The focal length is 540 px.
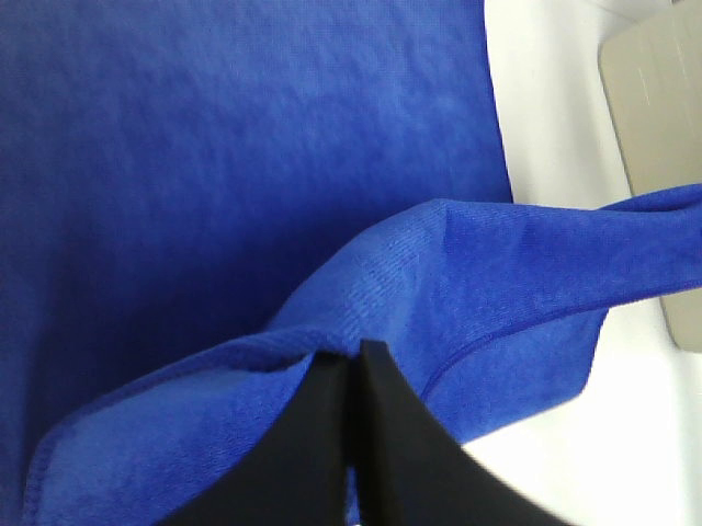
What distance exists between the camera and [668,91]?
0.437 m

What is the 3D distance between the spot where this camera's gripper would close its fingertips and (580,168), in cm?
38.4

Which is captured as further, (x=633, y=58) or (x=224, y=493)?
(x=633, y=58)

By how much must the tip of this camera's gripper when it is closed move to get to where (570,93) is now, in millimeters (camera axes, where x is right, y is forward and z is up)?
(186, 336, 154)

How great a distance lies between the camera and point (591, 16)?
497mm

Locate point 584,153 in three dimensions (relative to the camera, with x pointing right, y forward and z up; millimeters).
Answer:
(195, 451, 71)

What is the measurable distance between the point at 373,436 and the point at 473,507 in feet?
0.078

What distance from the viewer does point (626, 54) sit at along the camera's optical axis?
18.30 inches

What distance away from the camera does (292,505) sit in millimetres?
62

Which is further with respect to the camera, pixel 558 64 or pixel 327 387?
pixel 558 64

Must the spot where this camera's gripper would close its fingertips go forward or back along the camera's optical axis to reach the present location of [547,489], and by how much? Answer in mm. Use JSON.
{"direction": "forward", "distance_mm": 241}

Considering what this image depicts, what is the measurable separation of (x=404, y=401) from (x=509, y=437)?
29.0cm

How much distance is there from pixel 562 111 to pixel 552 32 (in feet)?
0.223

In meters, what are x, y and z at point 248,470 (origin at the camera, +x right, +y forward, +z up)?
(-0.013, 0.071, -0.030)

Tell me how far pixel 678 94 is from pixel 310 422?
45.9 centimetres

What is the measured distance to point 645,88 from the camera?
454mm

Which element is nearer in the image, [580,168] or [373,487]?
[373,487]

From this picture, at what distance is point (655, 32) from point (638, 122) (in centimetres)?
7.2

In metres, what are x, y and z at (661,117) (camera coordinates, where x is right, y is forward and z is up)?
(0.254, 0.444, 0.099)

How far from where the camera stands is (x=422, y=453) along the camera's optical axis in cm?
7.6

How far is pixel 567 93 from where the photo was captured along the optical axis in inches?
17.87

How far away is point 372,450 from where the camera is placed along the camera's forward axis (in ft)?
0.273

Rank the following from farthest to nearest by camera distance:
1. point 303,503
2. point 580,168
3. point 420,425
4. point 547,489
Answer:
1. point 580,168
2. point 547,489
3. point 420,425
4. point 303,503

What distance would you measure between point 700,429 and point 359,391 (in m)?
0.535

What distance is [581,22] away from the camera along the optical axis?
486 millimetres

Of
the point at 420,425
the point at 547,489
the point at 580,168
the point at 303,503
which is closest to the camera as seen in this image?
the point at 303,503
